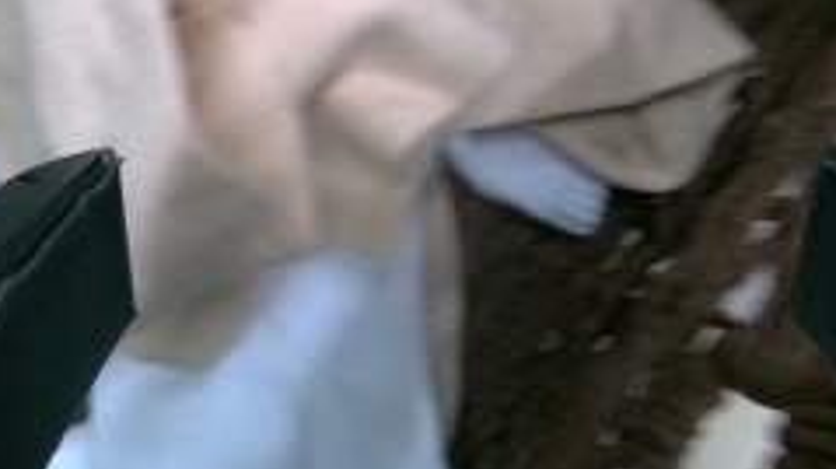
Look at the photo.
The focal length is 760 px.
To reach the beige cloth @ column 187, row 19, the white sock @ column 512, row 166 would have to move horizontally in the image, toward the left.
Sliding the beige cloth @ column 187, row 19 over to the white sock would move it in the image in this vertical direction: down.
